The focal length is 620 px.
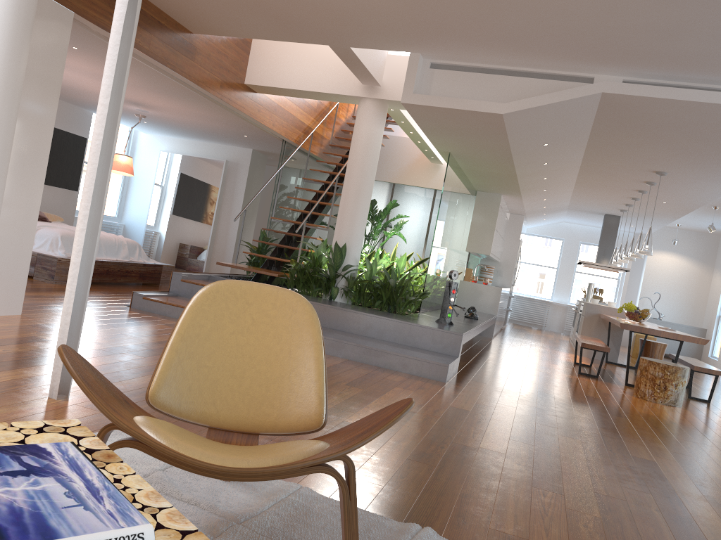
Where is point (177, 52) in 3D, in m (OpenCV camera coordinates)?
(-1.71, -2.03, 5.82)

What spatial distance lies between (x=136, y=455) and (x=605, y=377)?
647 centimetres

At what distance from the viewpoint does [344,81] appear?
674cm

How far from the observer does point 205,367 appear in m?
2.00

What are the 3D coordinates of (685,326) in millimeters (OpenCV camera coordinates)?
(6668, 1163, 12814)

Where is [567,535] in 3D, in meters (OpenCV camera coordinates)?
(0.78, 1.01, 2.36)

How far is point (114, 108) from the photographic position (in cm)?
290

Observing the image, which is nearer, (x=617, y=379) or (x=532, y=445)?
(x=532, y=445)

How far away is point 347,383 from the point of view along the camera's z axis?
14.4ft

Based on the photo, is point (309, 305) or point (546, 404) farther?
point (546, 404)

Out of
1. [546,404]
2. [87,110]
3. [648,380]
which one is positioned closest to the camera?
[546,404]

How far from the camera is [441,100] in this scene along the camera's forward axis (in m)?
5.30

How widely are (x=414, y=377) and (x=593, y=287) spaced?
7.42m

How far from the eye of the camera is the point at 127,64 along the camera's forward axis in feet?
9.50

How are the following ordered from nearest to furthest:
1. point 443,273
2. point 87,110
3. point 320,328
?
1. point 320,328
2. point 443,273
3. point 87,110

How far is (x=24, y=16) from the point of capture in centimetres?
295

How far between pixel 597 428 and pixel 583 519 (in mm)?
2025

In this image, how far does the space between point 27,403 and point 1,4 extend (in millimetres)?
1808

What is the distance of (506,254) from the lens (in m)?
12.3

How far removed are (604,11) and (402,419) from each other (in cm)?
285

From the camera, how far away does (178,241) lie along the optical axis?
10.8m

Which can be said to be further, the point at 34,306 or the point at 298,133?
the point at 298,133

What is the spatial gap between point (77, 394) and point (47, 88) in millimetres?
2599
